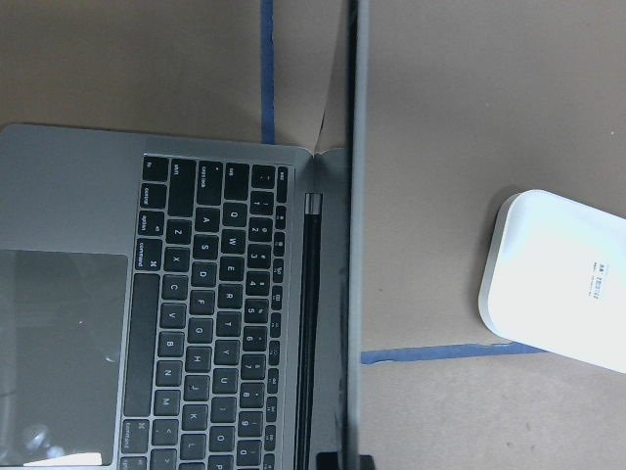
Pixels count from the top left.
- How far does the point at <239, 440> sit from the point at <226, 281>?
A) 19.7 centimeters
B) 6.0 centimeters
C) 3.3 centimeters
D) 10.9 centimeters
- D)
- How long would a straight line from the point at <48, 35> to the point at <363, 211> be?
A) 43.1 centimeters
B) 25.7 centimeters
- B)
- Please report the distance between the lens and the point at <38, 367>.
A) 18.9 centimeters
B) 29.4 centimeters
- B)
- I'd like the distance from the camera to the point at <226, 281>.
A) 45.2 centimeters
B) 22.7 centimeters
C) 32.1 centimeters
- C)
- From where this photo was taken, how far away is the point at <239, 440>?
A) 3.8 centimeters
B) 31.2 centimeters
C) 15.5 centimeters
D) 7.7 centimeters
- B)
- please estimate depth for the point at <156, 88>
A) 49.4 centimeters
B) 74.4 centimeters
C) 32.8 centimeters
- C)
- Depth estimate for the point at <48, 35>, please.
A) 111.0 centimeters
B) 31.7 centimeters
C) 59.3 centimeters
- B)
